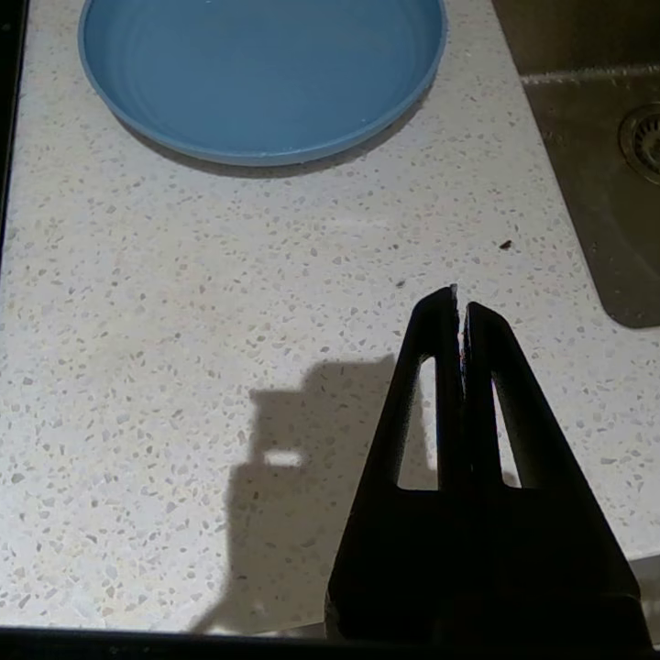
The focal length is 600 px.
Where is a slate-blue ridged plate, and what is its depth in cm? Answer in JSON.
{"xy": [262, 72], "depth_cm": 34.2}
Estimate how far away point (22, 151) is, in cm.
31.5
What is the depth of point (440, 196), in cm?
31.8
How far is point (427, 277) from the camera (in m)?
0.297
